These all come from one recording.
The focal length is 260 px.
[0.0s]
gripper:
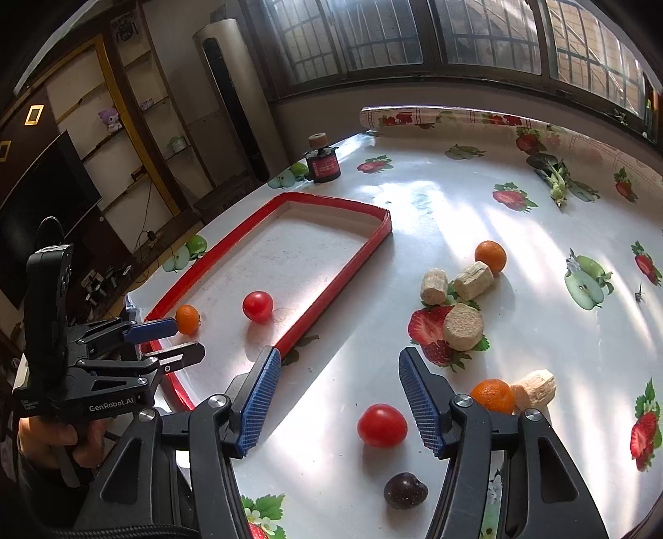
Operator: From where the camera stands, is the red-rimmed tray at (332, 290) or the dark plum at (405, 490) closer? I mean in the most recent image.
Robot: the dark plum
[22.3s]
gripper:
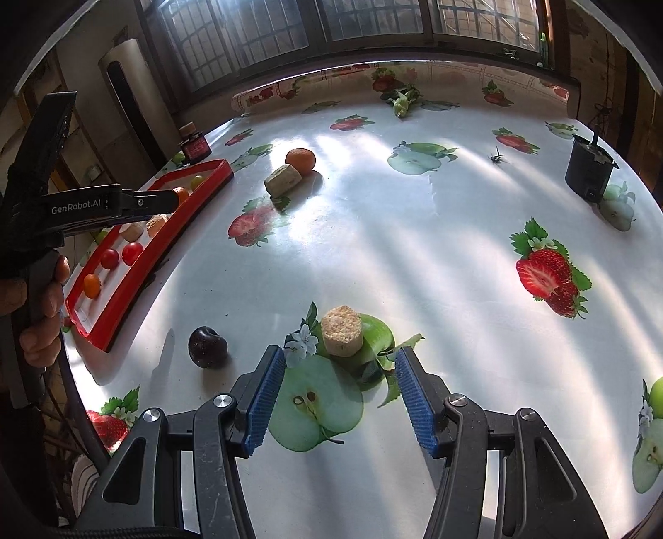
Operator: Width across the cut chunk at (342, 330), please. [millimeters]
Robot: 22 mm
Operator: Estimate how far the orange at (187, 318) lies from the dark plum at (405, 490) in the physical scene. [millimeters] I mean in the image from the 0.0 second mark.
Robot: 271 mm
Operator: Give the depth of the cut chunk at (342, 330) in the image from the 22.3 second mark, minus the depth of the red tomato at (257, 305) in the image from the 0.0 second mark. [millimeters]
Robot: -111 mm
